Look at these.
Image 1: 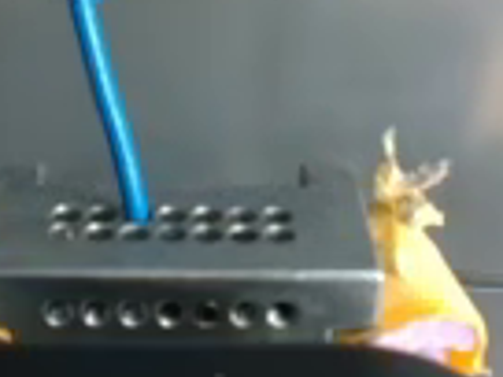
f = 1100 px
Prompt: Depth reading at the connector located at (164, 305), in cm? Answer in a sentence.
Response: The connector located at (164, 305) appears at a camera distance of 11.1 cm.

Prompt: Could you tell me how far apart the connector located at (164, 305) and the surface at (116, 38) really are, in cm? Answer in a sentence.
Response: As the crow flies, the connector located at (164, 305) to the surface at (116, 38) is 14.7 cm.

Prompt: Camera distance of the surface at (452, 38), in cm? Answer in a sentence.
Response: The surface at (452, 38) sits 23.2 cm from the camera.

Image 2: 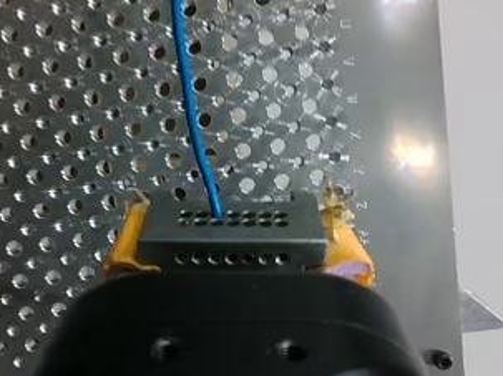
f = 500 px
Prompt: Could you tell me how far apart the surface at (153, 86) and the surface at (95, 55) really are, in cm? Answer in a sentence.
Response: As the crow flies, the surface at (153, 86) to the surface at (95, 55) is 3.6 cm.

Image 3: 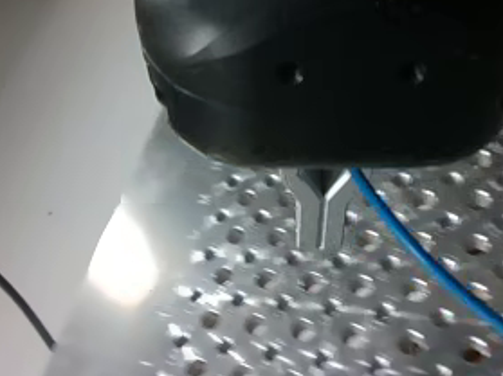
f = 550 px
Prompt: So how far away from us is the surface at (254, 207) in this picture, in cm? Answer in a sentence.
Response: The surface at (254, 207) sits 24.9 cm from the camera.

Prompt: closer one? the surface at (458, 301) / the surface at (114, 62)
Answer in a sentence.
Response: Between the surface at (458, 301) and the surface at (114, 62), the one that comes first in depth is the surface at (458, 301).

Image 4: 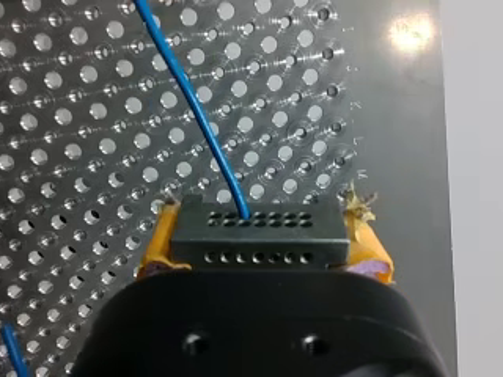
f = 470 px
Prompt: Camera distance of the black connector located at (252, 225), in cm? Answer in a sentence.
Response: The black connector located at (252, 225) has a depth from the camera of 12.0 cm.

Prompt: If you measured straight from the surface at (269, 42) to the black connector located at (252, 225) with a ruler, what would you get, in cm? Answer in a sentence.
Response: The real-world distance between the surface at (269, 42) and the black connector located at (252, 225) is approximately 16.3 cm.

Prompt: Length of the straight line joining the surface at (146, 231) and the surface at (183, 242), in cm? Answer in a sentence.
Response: From the surface at (146, 231) to the surface at (183, 242) it is 17.6 cm.

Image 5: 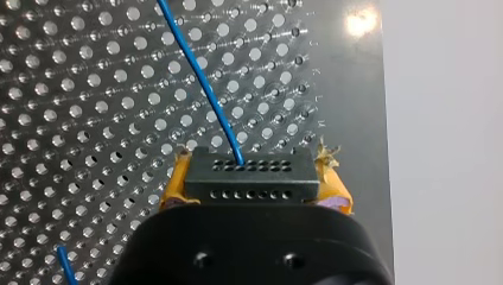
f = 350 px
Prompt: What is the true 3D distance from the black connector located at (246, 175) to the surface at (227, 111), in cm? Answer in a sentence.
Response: Going straight from the black connector located at (246, 175) to the surface at (227, 111) covers 16.0 cm.

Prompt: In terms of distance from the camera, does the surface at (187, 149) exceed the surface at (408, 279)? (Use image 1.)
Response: Yes

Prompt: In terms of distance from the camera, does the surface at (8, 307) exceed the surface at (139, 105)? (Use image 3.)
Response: No

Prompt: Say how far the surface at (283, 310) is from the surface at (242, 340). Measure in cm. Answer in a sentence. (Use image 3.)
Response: The real-world distance between the surface at (283, 310) and the surface at (242, 340) is approximately 2.0 cm.

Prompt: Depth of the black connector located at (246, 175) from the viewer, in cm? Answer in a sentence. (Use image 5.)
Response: The black connector located at (246, 175) is at a depth of 11.7 cm.

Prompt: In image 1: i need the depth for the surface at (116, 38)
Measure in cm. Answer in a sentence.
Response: The surface at (116, 38) has a depth from the camera of 24.9 cm.

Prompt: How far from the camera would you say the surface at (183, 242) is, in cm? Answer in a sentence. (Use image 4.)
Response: The camera is separated from the surface at (183, 242) by 11.7 cm.

